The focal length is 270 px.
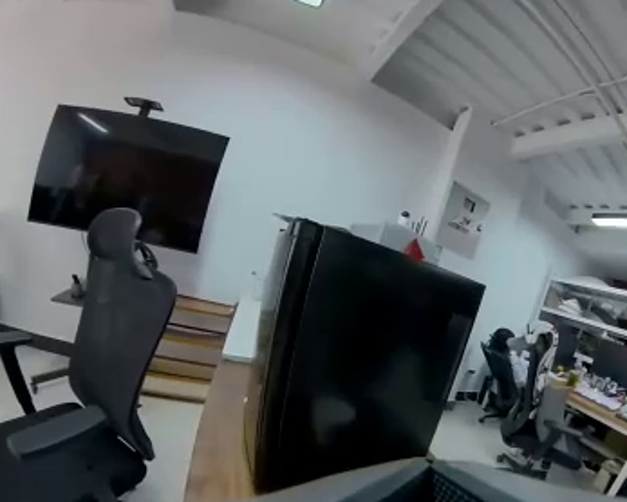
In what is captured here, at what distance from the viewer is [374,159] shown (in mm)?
2260

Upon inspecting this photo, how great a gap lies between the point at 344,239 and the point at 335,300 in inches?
3.58

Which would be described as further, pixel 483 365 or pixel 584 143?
pixel 483 365

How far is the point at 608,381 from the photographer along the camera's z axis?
120.9 centimetres

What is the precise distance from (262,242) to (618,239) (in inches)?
169.39

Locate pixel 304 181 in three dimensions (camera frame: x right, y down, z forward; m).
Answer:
(-0.077, -0.519, 2.179)

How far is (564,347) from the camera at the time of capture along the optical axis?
1.942m

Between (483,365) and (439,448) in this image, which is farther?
(483,365)

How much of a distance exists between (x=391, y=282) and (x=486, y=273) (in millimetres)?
2347

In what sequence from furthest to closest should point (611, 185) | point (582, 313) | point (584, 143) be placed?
point (582, 313) → point (611, 185) → point (584, 143)

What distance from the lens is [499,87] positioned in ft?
5.948

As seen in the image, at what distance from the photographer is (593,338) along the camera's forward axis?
86.63 inches

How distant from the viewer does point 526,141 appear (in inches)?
81.73

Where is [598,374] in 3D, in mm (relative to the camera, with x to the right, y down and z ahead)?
(2469, 973, 1342)

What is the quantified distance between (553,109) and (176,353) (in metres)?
3.401

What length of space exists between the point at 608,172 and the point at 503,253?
1.427 meters

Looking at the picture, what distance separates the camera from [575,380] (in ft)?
4.349

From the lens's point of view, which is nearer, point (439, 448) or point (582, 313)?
point (439, 448)

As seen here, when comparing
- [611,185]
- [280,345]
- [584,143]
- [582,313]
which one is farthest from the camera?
[582,313]

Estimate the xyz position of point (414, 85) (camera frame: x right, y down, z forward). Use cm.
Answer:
(78.1, -154.1, 231.8)

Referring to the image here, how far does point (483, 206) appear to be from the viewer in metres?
2.214

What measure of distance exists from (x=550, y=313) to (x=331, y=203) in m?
2.953

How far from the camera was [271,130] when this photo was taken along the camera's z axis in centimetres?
214.3
